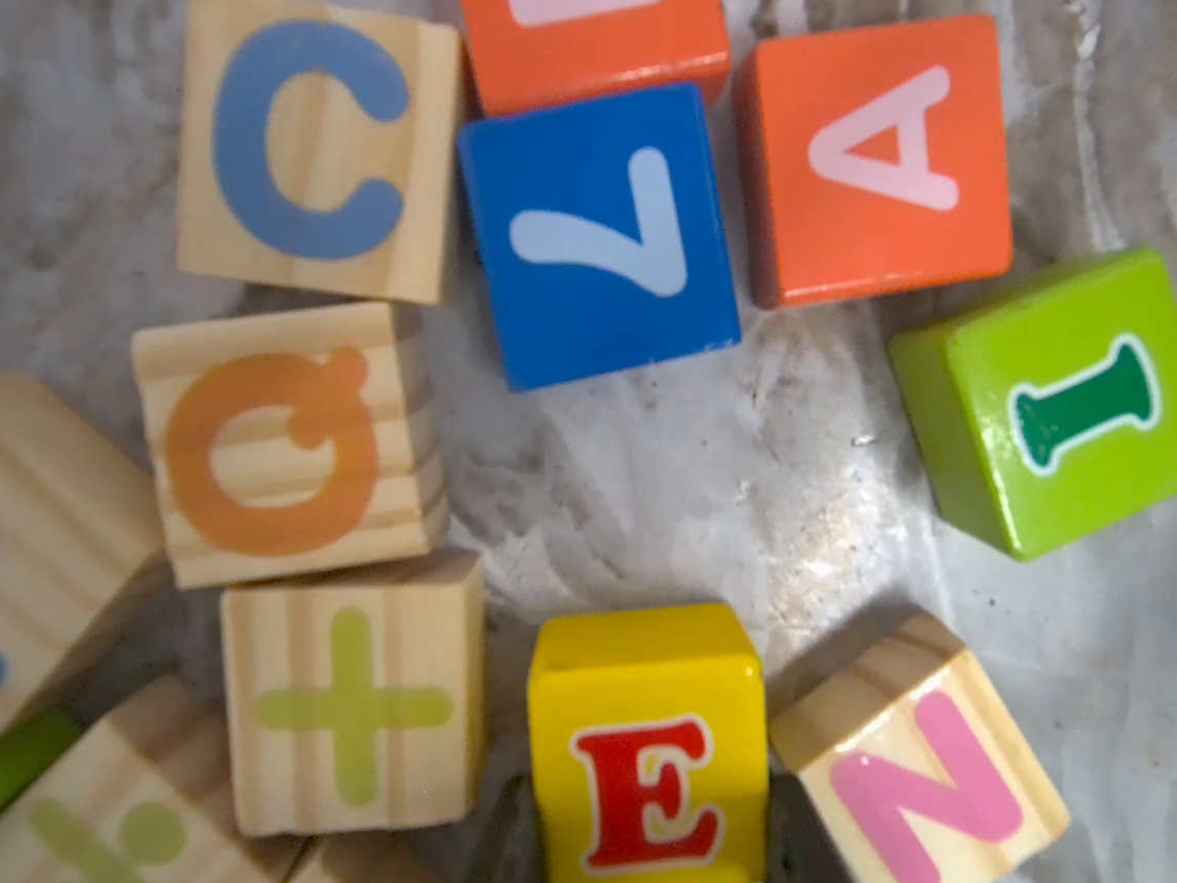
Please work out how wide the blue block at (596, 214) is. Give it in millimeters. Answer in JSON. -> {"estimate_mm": 29}
